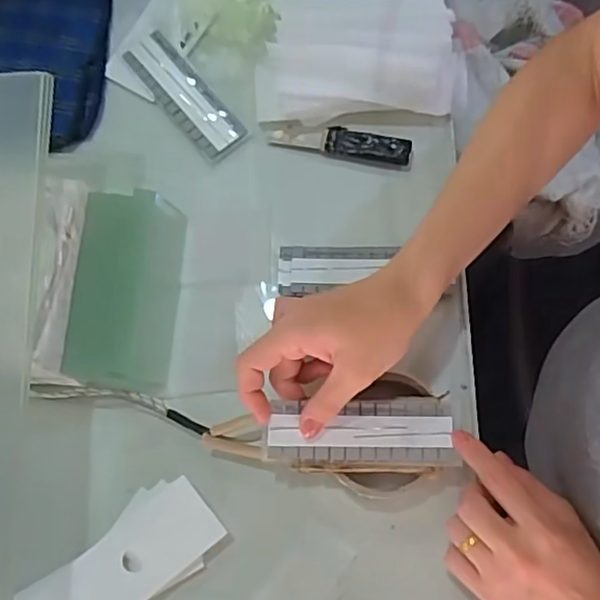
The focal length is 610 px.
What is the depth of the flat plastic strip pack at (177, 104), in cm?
51.1
